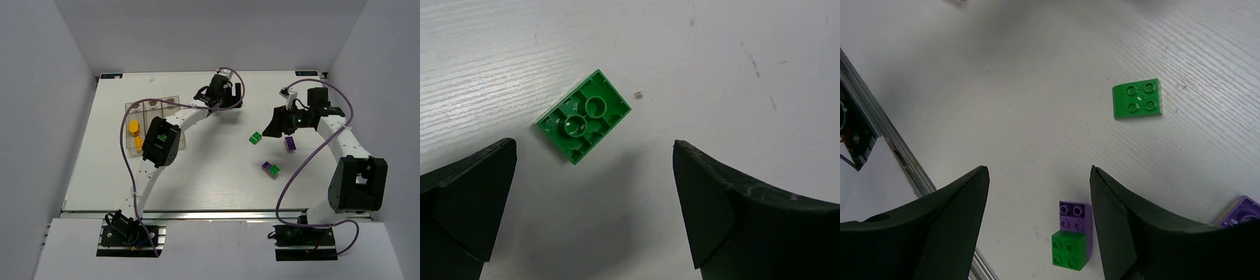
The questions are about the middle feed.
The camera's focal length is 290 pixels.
jaw tips to the upturned green lego located at <584, 117> forward along the gripper's axis ... 2.1 centimeters
end effector lateral offset to the upturned green lego located at <584, 117> ... left 0.5 centimeters
